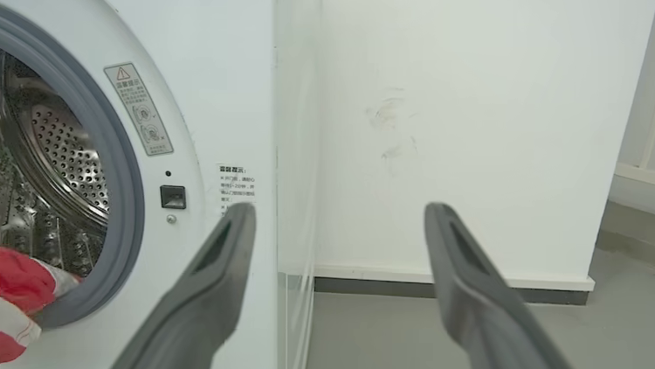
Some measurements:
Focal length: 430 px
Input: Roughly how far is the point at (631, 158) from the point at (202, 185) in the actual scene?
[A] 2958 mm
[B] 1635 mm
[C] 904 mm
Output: [B]
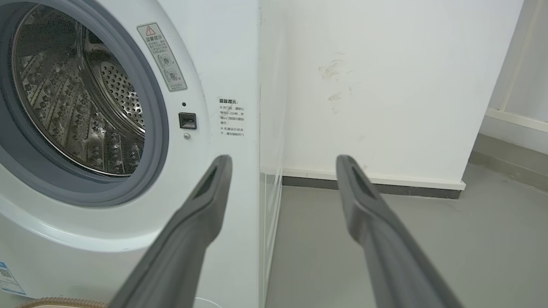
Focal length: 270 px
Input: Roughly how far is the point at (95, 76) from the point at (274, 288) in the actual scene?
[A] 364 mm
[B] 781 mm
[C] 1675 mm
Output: [B]
